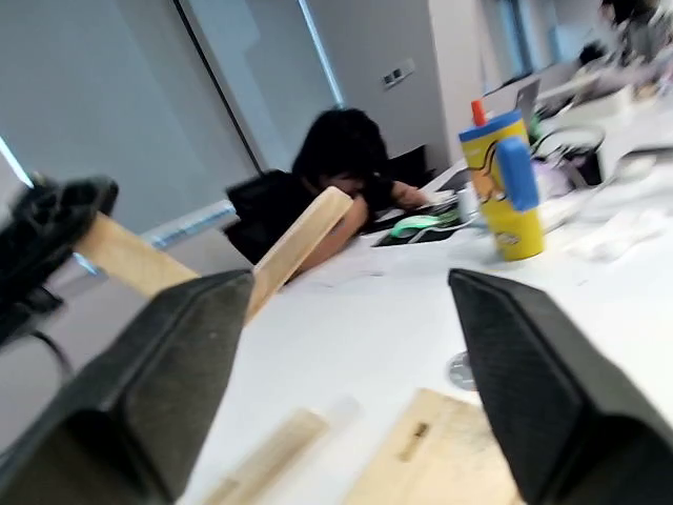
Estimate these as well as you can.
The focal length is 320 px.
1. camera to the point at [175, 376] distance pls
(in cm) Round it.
approx. 6cm
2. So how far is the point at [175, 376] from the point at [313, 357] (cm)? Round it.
approx. 43cm
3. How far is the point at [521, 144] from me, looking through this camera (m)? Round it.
approx. 0.38m
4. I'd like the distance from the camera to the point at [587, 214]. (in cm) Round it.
approx. 52cm
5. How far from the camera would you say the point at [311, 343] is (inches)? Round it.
approx. 20in
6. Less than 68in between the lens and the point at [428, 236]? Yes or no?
yes
